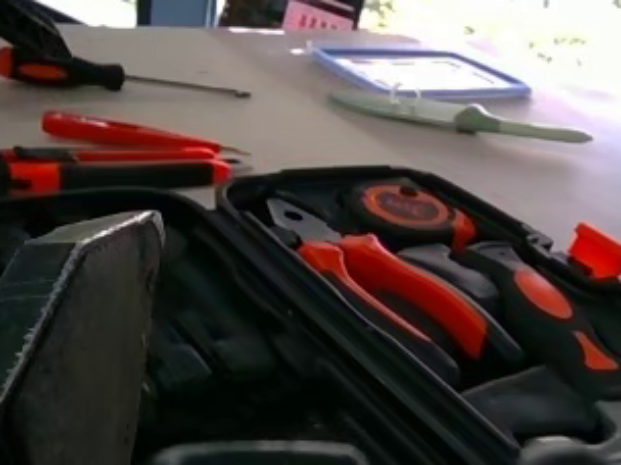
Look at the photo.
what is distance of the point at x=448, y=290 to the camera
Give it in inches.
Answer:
13.1 in
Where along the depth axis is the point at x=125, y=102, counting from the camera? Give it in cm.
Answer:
54.5 cm
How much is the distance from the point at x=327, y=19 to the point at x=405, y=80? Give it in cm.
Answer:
63.6 cm
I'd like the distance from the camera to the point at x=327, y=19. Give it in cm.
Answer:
133.3 cm
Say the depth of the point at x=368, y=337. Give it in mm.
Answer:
288 mm
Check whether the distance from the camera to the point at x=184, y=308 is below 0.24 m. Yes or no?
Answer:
no
